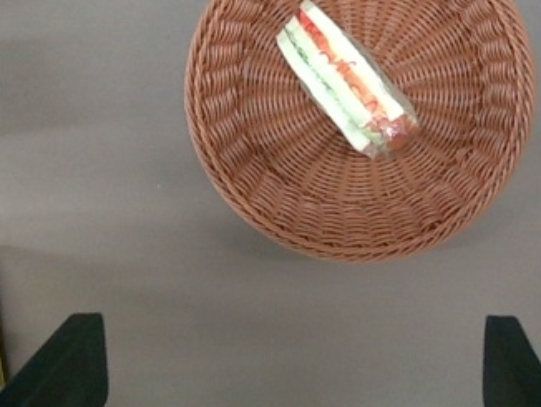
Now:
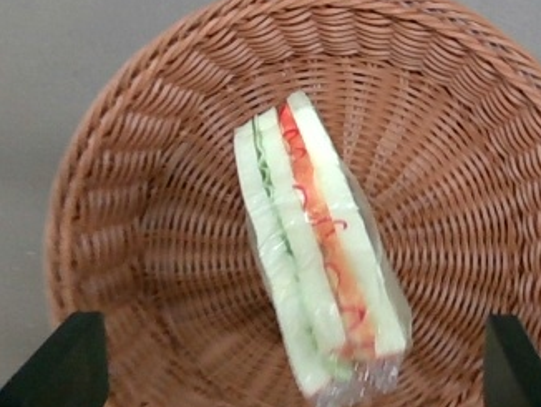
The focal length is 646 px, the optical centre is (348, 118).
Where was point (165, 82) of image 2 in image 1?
[225, 21]
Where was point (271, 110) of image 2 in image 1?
[292, 17]
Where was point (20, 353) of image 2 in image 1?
[196, 215]
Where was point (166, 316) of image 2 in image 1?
[274, 164]
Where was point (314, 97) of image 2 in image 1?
[316, 0]
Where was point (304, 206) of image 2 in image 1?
[329, 62]
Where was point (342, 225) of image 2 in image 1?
[353, 63]
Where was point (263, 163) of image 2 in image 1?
[298, 48]
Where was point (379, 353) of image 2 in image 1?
[392, 118]
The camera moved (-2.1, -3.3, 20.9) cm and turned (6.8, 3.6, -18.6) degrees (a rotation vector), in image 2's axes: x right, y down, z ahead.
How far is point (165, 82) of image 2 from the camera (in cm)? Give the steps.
Same point in image 1: (225, 21)
Lens distortion: small
Corrected for the turn = (225, 21) rotated by (-6.8, -3.6, 18.6) degrees = (210, 56)
Disparity in x = 210 - 165 = 45 px
Pixels from centre = 210 - 348 = -138 px
Depth = (focal length × move right - pixels from centre × move ahead) / disparity = (646 × (-2.1) - (-138) × 20.9) / 45 = (-1356.6 - (-2884.2)) / 45 = 1527.6 / 45 = 33.9 cm
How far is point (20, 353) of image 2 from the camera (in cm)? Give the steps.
Same point in image 1: (196, 215)
Lens distortion: small
Corrected for the turn = (196, 215) rotated by (-6.8, -3.6, 18.6) degrees = (113, 233)
Disparity in y = 233 - 353 = -120 px
Pixels from centre = 233 - 118 = 115 px
Depth = (focal length × move down - pixels from centre × move ahead) / disparity = (646 × (-3.3) - 115 × 20.9) / (-120) = (-2131.8 - 2403.5) / (-120) = -4535.3 / (-120) = 37.8 cm
